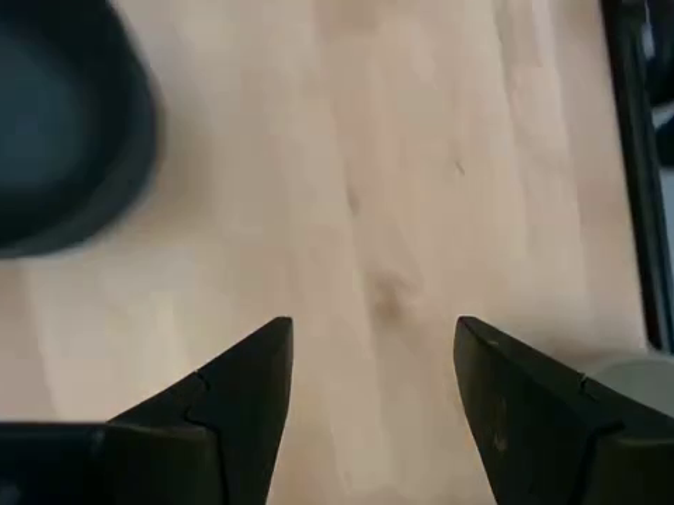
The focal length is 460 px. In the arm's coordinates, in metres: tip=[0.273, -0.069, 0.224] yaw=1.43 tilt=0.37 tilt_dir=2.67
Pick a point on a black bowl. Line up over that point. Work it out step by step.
Black bowl: at (18, 107)
Going straight down, the gripper lands at: (309, 282)
Error right in the picture ≈ -0.177 m
Error up in the picture ≈ 0.108 m
Picture right, in the arm's axes = (cos(yaw), sin(yaw)) = (cos(1.43), sin(1.43)) = (0.140, 0.990)
Picture up, in the arm's axes = (-sin(yaw), cos(yaw)) = (-0.990, 0.140)
Move = error right * picture right + error up * picture up = -0.177 * (0.140, 0.990) + 0.108 * (-0.990, 0.140) = (-0.132, -0.160) m
Target = tip + move = (0.273, -0.069) + (-0.132, -0.160) = (0.141, -0.229) m
Distance to move = sqrt((-0.132)^2 + (-0.160)^2) = 0.207 m
Lined up to begin with (within 0.02 m)? 0.207 >= 0.02, so no
